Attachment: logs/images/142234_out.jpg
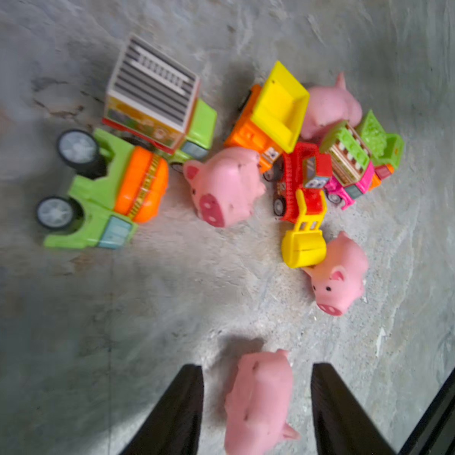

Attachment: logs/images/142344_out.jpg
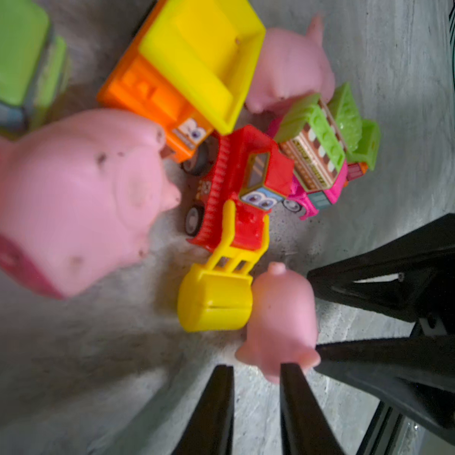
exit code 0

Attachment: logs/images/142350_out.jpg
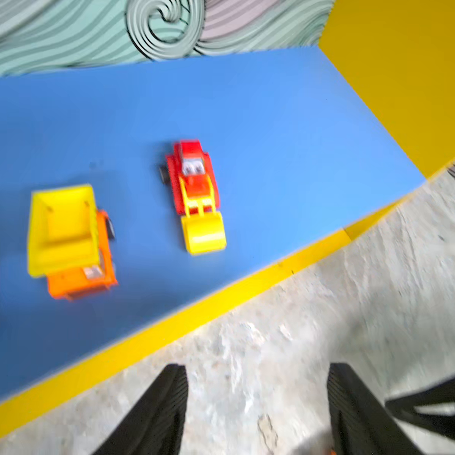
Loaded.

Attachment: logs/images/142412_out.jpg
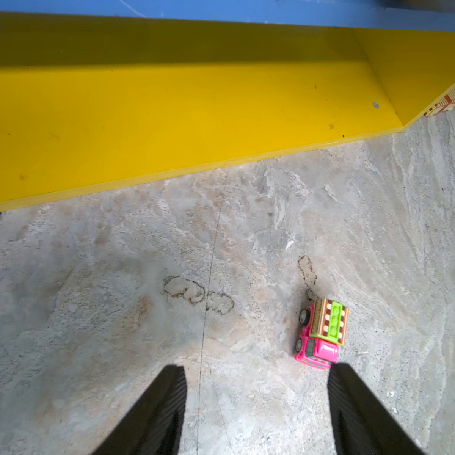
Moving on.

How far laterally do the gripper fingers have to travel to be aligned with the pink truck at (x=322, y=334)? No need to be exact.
Should be 5 cm to the right.

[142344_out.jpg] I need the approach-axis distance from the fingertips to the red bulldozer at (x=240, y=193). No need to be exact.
The red bulldozer at (x=240, y=193) is 2 cm ahead.

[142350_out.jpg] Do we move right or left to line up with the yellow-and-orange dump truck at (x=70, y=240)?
The answer is left.

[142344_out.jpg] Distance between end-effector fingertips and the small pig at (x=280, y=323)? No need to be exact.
Around 2 cm, I'd say.

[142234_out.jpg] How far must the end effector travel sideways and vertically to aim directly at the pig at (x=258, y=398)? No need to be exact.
0 cm to the right and 3 cm down should do it.

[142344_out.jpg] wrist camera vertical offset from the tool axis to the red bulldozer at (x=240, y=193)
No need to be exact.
Looks like 6 cm up.

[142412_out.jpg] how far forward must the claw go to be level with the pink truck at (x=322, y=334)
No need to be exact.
The pink truck at (x=322, y=334): 8 cm.

